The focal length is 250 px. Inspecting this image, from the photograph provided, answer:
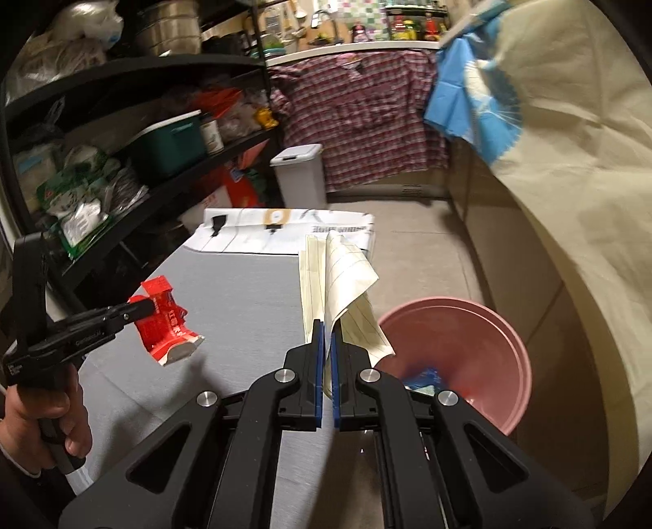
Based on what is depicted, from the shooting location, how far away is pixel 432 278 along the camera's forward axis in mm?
790

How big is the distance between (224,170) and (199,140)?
0.217 metres

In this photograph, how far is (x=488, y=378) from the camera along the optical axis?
0.324m

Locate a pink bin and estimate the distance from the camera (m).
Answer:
(481,342), 0.344 m

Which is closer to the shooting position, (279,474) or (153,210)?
(279,474)

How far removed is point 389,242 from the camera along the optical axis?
98.1 cm

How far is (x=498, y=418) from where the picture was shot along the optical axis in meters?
0.235

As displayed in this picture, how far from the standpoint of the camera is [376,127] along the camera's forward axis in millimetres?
1011

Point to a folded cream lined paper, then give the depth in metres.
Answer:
[338, 268], 0.129 metres

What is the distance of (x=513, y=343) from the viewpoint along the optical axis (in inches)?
11.04

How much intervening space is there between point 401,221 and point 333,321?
105.3 centimetres

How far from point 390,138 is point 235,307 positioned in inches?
40.66

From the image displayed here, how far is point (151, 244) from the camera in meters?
0.647

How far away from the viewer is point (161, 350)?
0.200 m

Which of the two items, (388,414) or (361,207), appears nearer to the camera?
(388,414)

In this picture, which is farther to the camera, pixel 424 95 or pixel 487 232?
pixel 424 95

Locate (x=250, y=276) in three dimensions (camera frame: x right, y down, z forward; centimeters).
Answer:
(-13.1, 1.7, 42.5)

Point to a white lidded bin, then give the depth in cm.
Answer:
(299, 174), 103.3 cm

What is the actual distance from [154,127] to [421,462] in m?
0.749

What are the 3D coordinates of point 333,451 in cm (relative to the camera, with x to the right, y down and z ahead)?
(0.7, 17.1, 18.6)
